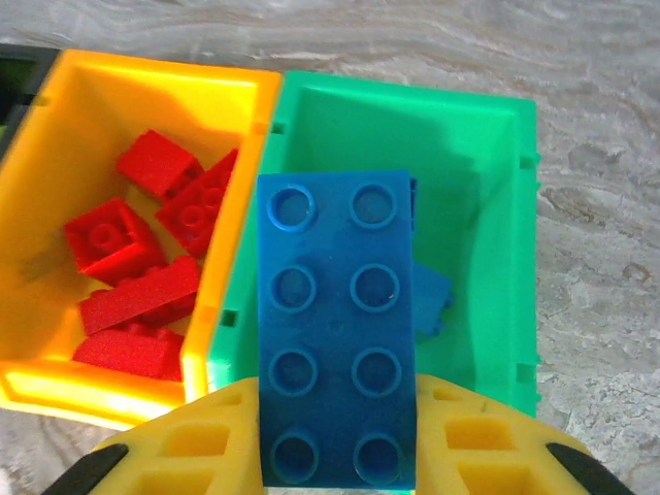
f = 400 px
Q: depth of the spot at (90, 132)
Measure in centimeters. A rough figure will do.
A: 22 centimeters from the camera.
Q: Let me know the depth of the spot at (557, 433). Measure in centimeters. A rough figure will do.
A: It's roughly 7 centimeters from the lens.
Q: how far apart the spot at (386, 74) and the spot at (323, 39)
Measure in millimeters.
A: Around 59 millimeters, point to point.
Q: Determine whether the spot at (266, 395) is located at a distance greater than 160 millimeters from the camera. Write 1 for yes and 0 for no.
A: 0
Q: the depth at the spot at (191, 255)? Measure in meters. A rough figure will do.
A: Somewhere near 0.23 meters.
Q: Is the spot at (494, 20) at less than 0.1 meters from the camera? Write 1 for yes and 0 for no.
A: 0
